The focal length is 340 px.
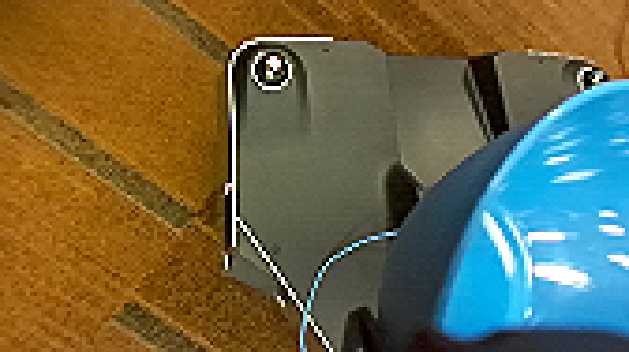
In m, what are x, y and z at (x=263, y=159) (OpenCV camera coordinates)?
(-0.063, -0.021, 0.421)

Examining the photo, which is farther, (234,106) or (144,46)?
(144,46)

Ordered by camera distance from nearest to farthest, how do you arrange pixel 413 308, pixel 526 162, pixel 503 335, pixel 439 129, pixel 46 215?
pixel 503 335
pixel 413 308
pixel 526 162
pixel 439 129
pixel 46 215

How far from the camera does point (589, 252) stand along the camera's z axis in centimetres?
16.4

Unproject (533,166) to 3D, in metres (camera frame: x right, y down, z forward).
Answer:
(0.100, -0.004, 0.155)

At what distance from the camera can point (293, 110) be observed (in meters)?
0.45

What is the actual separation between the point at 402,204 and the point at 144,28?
0.64 m

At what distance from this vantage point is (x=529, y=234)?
17.0 centimetres

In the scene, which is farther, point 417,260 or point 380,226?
point 380,226

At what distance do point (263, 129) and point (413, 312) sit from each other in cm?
35.1

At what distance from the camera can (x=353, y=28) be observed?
0.82 meters

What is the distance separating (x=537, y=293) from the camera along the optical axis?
171mm

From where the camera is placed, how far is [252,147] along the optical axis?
1.383 ft

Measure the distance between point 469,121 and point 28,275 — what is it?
0.82m

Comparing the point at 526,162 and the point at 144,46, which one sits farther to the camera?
the point at 144,46

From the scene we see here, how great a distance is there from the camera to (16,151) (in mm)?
634

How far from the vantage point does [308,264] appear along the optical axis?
40.4cm

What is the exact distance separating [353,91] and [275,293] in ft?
0.94

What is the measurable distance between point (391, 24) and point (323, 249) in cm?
66.0

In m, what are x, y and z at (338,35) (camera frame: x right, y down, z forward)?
(0.057, -0.332, 0.800)

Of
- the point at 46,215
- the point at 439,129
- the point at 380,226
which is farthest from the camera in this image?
the point at 46,215

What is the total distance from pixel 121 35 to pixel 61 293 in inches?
20.30

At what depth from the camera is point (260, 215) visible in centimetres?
40.2
